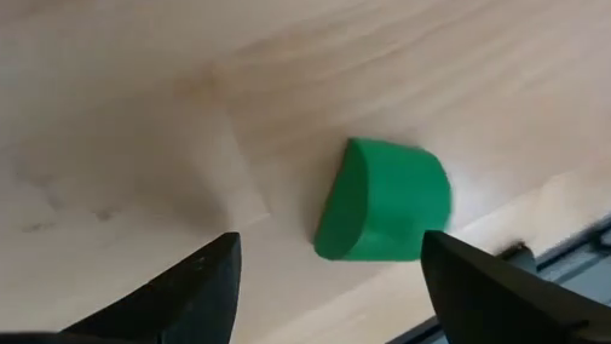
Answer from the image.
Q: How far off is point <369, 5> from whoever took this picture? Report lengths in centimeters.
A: 9.9 centimeters
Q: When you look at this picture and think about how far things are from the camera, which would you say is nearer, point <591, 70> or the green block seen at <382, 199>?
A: The green block seen at <382, 199>
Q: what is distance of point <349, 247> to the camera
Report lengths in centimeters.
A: 11.2 centimeters
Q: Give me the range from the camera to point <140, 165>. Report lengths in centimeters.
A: 9.6 centimeters
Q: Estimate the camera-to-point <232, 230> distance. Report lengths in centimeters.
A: 11.6 centimeters
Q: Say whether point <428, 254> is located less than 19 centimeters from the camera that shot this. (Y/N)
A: Y
